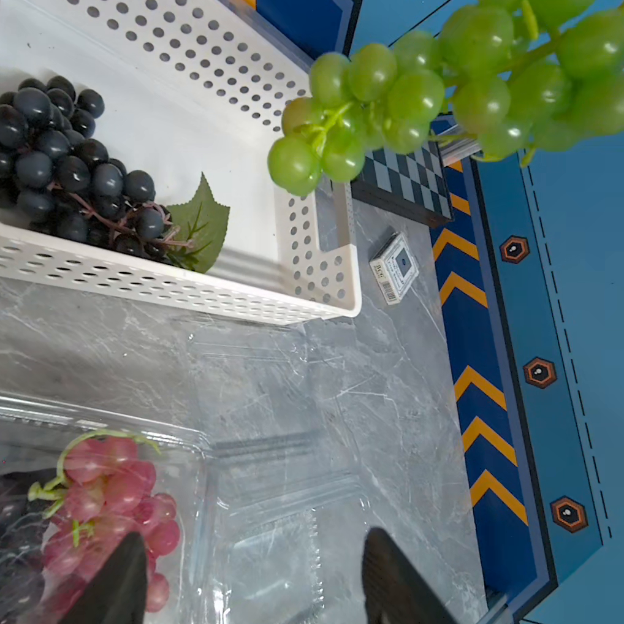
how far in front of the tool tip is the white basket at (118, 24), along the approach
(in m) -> 0.307
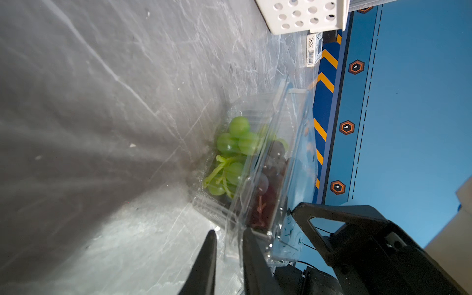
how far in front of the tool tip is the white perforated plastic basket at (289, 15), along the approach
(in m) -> 0.159
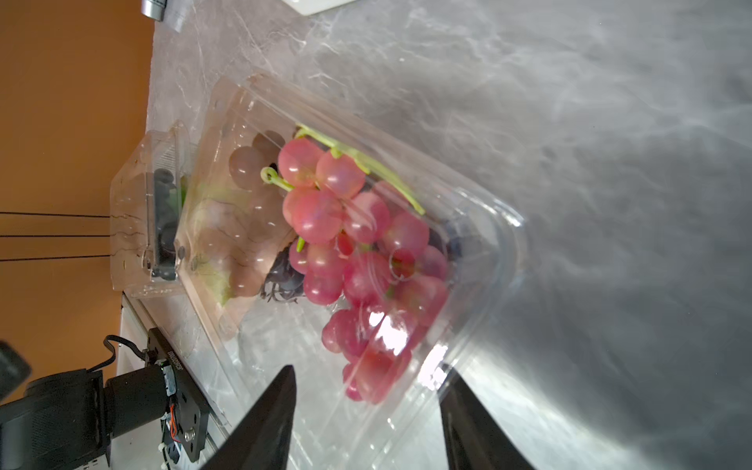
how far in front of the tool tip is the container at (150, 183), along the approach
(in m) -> 0.142
